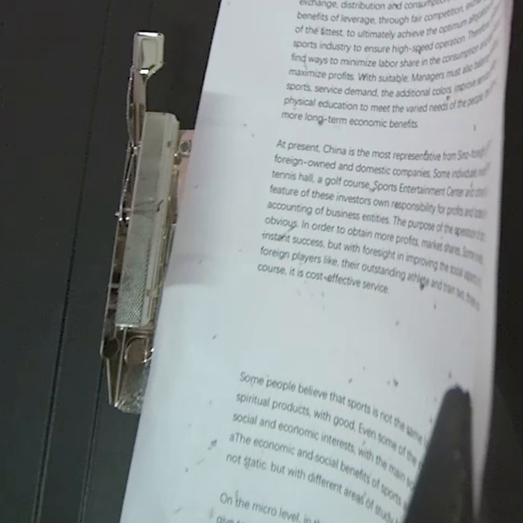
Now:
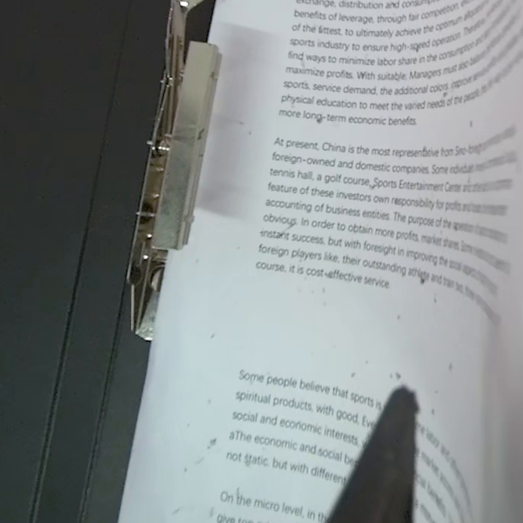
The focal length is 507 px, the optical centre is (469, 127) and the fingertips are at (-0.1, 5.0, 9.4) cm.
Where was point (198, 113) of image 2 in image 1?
[157, 183]
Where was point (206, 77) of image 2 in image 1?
[163, 147]
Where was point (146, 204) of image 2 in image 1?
[116, 274]
